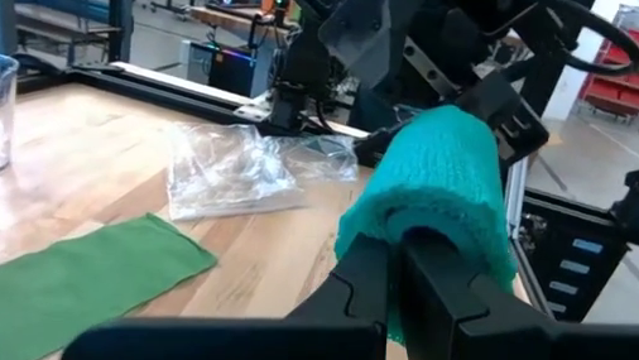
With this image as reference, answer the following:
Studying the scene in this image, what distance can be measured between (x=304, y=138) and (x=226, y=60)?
188.5cm

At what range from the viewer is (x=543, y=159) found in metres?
3.660

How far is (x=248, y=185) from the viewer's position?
0.515 metres

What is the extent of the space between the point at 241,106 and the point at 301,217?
33.7 centimetres

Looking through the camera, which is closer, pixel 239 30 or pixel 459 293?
pixel 459 293

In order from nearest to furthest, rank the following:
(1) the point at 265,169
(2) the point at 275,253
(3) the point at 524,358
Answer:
(3) the point at 524,358, (2) the point at 275,253, (1) the point at 265,169

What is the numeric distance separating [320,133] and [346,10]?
1.634ft

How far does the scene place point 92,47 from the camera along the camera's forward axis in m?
1.774

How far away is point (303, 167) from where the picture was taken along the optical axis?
58.9cm

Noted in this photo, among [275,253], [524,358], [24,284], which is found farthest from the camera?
[275,253]

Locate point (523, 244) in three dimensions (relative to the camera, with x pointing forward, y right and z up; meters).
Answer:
(0.671, 0.345, -0.109)

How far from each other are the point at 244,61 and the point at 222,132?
1.846 m

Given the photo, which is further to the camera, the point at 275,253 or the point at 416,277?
the point at 275,253

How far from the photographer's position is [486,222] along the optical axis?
0.283 feet

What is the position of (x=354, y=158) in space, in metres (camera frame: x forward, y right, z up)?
(0.599, 0.052, 0.032)

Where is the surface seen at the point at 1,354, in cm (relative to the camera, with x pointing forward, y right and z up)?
(27.0, -19.7, -10.8)

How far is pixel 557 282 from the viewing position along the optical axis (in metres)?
0.674

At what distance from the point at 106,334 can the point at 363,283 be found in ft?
0.140

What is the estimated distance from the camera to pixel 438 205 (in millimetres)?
88

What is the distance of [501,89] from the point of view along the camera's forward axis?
0.235m

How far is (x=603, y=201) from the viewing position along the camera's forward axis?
303.3 centimetres

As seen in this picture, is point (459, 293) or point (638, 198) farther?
point (638, 198)
